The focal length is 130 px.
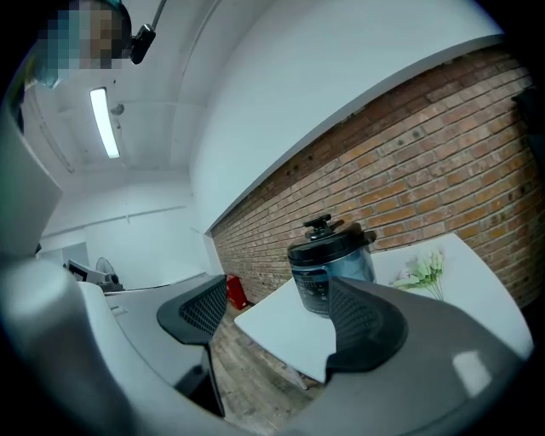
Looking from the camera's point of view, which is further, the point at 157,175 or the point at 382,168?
the point at 157,175

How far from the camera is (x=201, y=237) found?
8.072 ft

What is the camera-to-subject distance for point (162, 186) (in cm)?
227.9

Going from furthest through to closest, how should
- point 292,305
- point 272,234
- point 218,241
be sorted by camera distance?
point 218,241, point 272,234, point 292,305

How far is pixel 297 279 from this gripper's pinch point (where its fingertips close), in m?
0.27

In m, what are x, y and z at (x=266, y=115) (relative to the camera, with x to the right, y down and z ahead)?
(-0.053, -0.669, 0.729)

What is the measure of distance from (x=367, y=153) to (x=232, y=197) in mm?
1120

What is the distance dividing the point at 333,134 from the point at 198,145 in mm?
2233

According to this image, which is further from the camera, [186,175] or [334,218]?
[186,175]

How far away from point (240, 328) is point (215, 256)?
2379mm

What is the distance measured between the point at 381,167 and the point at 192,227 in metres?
3.00

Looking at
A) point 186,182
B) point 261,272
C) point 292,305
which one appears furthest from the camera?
point 186,182

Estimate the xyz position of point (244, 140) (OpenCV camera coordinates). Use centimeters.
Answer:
(-23.6, -61.0, 93.7)

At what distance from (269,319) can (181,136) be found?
2.98 meters

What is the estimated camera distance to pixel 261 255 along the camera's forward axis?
4.177 feet

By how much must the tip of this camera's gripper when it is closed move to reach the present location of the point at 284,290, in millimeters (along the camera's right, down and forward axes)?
(59, 309, 460)

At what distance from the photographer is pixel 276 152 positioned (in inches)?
28.82

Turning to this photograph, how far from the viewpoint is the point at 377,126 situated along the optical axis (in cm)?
42.9

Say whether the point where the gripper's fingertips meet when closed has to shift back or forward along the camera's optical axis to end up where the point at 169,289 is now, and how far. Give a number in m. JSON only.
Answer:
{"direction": "back", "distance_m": 0.058}

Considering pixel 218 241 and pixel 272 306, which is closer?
pixel 272 306

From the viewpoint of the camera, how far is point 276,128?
0.69 metres

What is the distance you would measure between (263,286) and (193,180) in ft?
7.97

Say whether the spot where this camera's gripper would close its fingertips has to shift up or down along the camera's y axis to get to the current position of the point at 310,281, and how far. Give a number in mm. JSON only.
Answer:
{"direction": "down", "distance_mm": 111}

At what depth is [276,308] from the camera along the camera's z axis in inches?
17.44

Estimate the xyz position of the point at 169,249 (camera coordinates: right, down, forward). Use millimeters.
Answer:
(-2028, 651, 2064)

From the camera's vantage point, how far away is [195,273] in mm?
2196

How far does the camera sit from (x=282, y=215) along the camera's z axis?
975 millimetres
